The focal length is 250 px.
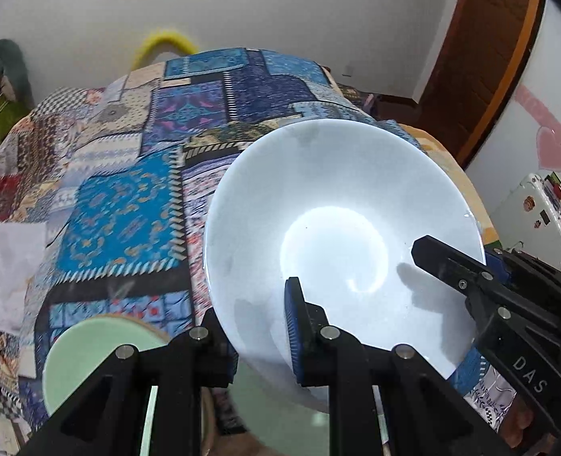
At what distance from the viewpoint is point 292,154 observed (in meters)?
0.128

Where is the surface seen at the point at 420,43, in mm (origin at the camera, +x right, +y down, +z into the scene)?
(1213, -1533, 1393)

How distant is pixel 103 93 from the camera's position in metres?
0.579

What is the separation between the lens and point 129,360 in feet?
0.189

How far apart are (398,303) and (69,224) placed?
0.403 meters

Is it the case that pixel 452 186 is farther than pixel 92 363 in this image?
No

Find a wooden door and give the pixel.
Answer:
[482,52]

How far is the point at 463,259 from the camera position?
0.100m

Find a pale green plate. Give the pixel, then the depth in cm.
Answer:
(101,349), 15.3 cm

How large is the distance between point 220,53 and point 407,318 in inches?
31.84

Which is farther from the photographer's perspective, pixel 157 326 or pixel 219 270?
pixel 157 326

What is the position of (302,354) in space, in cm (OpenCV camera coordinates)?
(0.8, 4.1, 7.2)

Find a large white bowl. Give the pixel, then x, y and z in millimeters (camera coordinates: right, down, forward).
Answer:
[329, 204], at (31, -14, 152)

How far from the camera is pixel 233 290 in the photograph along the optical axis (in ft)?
0.307

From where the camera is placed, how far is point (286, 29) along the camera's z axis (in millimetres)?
1154

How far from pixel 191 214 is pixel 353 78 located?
6.194 ft

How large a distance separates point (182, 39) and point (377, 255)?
1.480 metres

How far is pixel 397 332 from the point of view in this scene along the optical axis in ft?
0.403

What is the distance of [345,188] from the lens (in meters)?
0.151

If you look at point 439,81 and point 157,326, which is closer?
point 157,326
